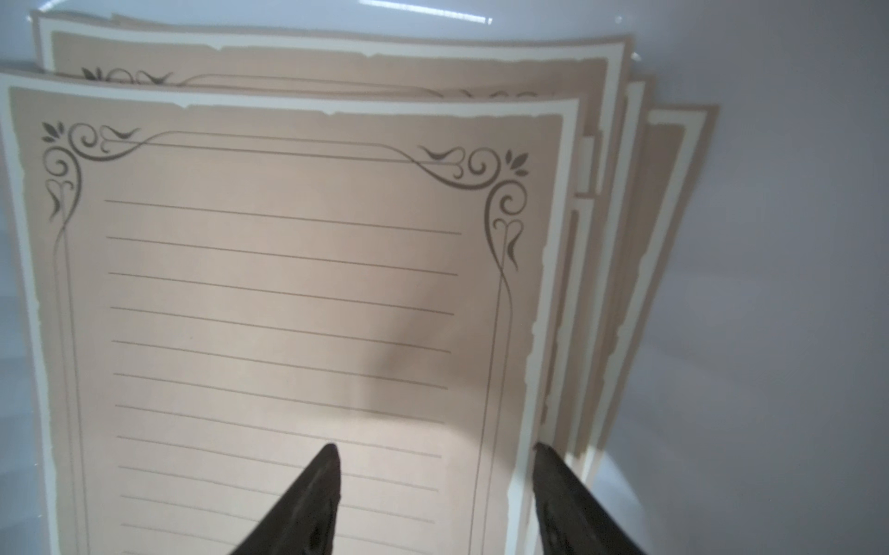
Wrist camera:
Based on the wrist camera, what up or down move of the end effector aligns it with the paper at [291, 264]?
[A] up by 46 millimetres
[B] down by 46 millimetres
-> A
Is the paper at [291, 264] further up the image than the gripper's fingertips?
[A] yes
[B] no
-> A
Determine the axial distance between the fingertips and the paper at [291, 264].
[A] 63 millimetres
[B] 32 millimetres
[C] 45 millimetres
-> B
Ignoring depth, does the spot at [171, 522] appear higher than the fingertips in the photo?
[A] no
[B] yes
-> A
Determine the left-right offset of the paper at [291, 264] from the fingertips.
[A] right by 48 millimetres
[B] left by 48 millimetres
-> B
